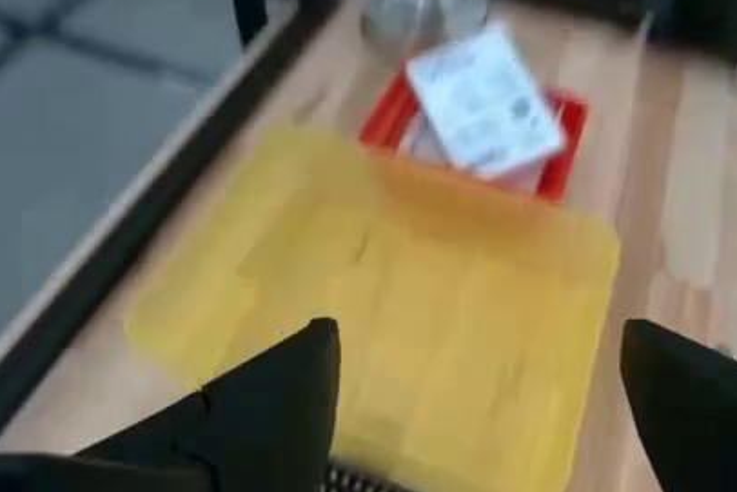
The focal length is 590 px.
Say the depth of the yellow tray near column 458, row 275. A rough figure will do.
Roughly 431 mm

